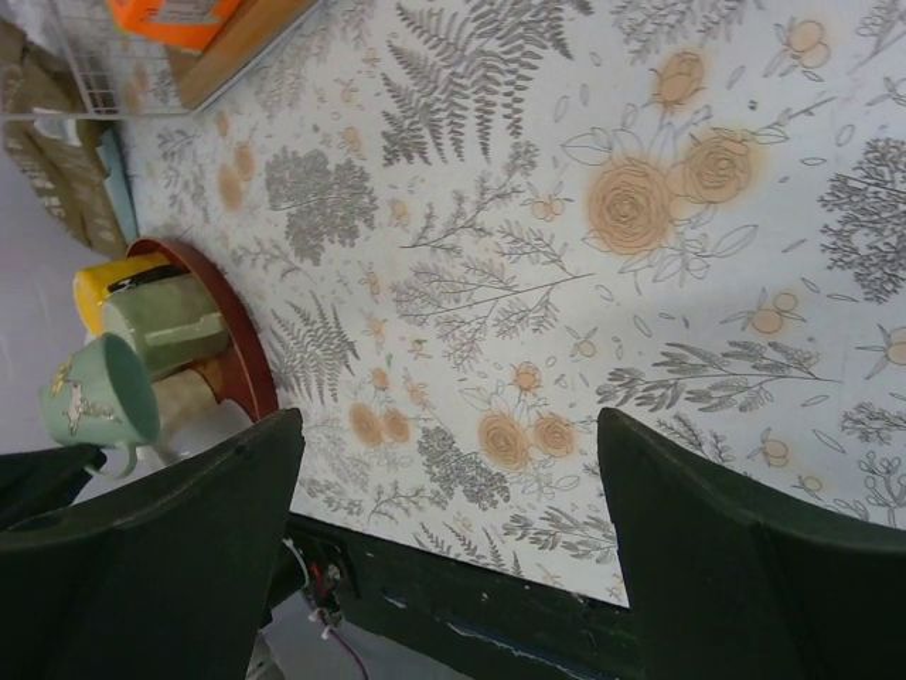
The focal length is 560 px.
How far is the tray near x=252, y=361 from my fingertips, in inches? 16.6
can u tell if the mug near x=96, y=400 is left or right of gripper left
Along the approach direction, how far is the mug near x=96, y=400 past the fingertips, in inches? 5.7
